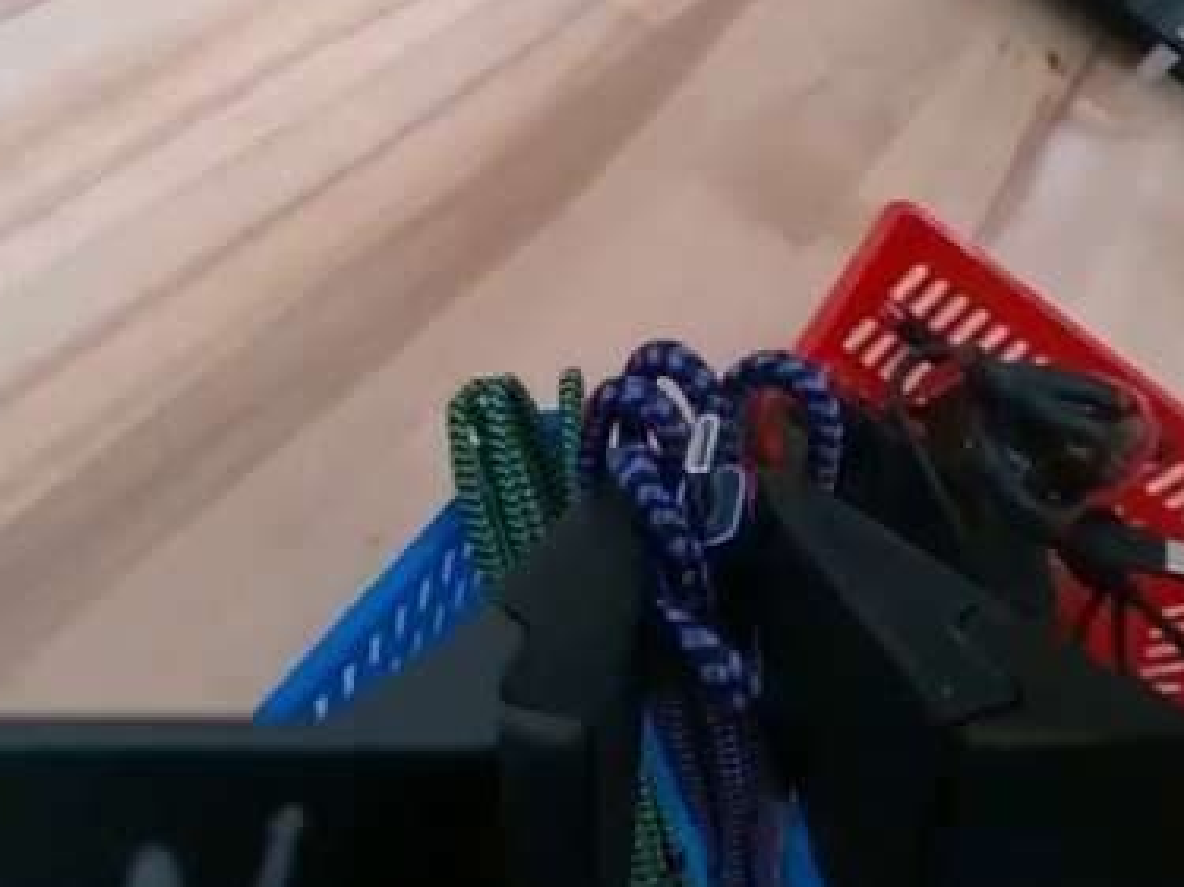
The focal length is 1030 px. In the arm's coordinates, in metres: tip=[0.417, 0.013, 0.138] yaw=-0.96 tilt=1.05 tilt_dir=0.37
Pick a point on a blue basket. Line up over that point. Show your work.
Blue basket: at (405, 613)
Spot straight below the gripper: (709, 523)
Offset right in the image ~ -0.016 m
Offset up in the image ~ 0.020 m (measured parallel to the ground, though from here the point appears below the landing spot)
Image right, in the arm's axes = (cos(yaw), sin(yaw)) = (cos(-0.96), sin(-0.96)) = (0.574, -0.819)
Image up, in the arm's axes = (-sin(yaw), cos(yaw)) = (0.819, 0.574)
Move = offset right * image right + offset up * image up = -0.016 * (0.574, -0.819) + 0.020 * (0.819, 0.574) = (0.007, 0.025) m
Target = tip + move = (0.417, 0.013) + (0.007, 0.025) = (0.424, 0.038) m
Length of the move = sqrt(0.007**2 + 0.025**2) = 0.026 m
Lined up already (within 0.02 m)? 0.026 >= 0.02, so no
